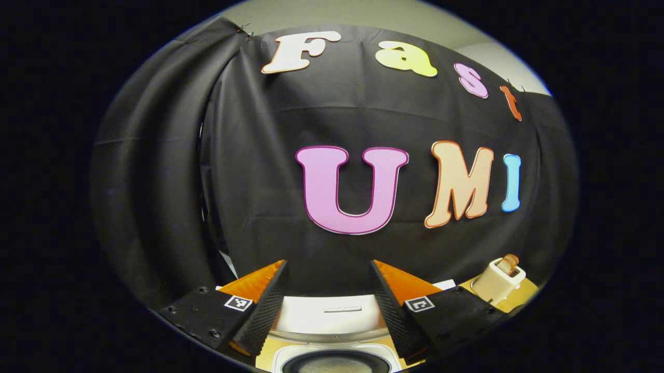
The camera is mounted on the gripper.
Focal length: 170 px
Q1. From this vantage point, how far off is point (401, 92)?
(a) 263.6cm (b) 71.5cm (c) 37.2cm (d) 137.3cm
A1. c

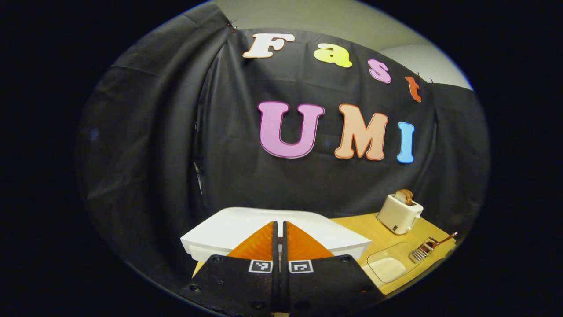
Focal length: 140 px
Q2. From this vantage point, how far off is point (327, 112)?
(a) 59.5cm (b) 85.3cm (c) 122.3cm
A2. a

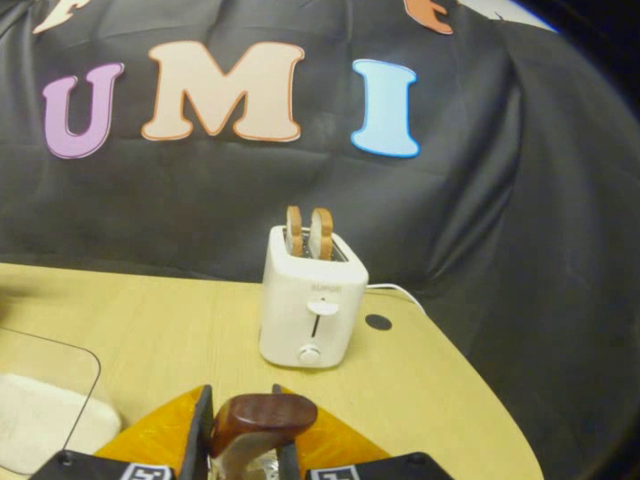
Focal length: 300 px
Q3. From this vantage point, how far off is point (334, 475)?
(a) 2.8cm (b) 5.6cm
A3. b

